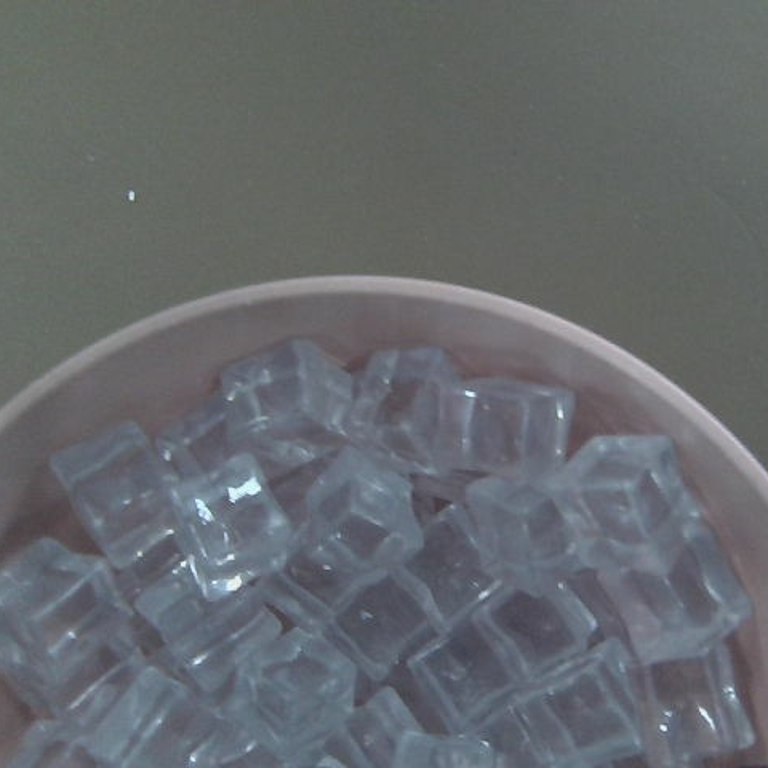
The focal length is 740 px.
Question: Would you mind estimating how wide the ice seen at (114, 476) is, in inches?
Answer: 0.9 inches

